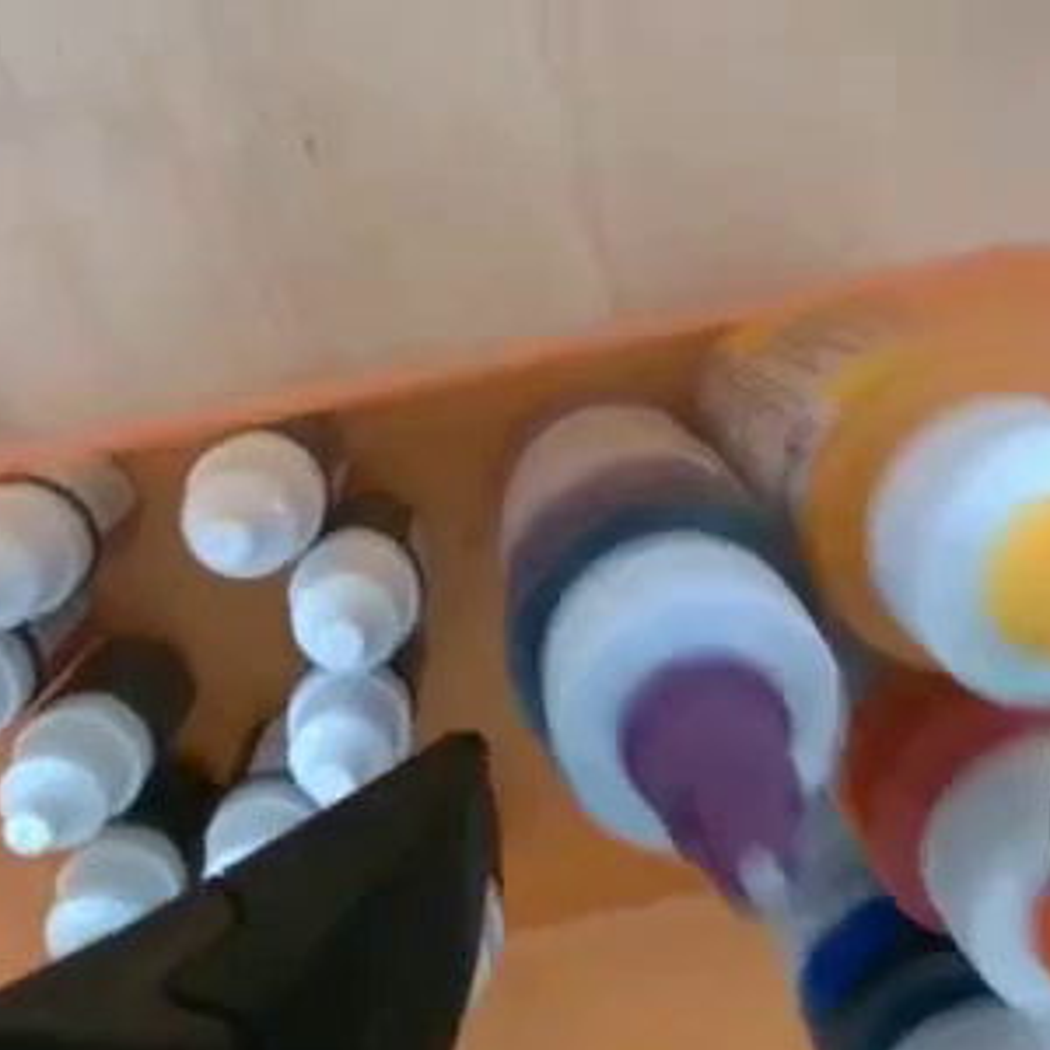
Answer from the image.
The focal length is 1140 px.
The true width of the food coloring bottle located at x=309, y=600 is 0.7 in.
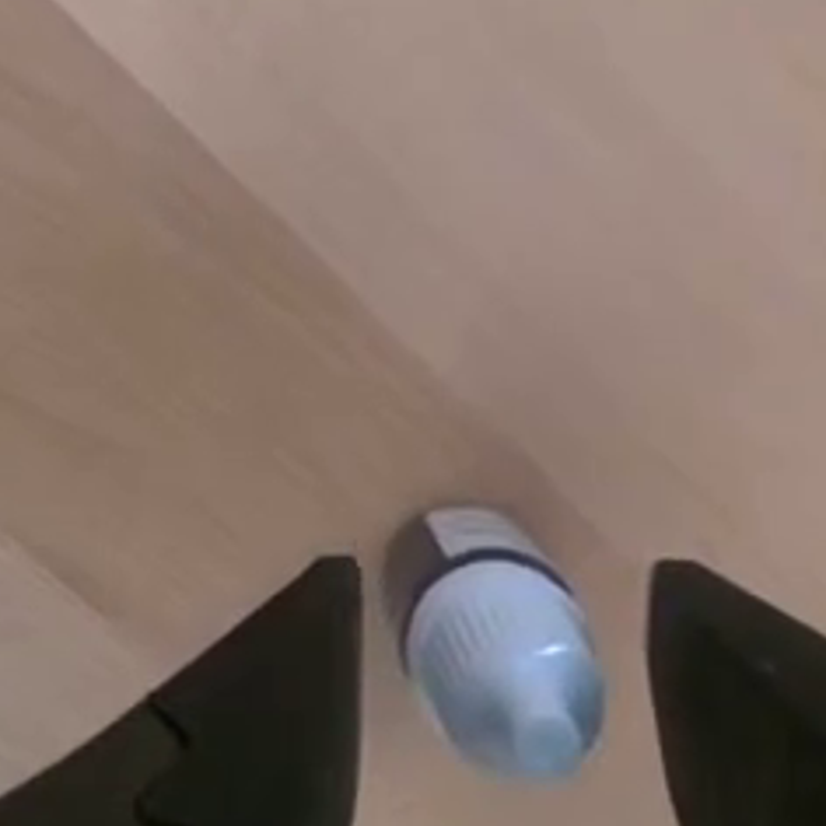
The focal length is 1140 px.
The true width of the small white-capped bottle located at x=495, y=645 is 0.8 in.
